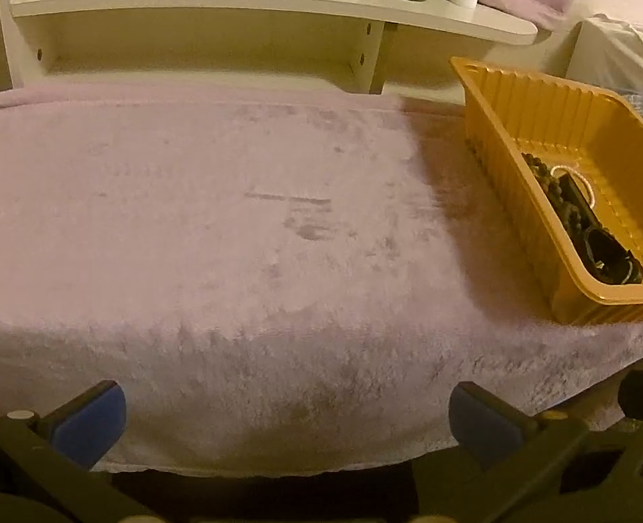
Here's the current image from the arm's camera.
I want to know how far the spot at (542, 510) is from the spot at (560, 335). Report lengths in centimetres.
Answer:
27 centimetres.
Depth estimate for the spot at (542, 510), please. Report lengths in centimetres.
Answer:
6 centimetres.
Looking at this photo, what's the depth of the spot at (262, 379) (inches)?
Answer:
10 inches.
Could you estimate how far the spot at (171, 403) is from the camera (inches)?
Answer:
10 inches.
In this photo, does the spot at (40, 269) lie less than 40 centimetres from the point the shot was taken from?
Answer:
Yes.
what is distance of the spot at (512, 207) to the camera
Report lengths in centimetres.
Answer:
34 centimetres.
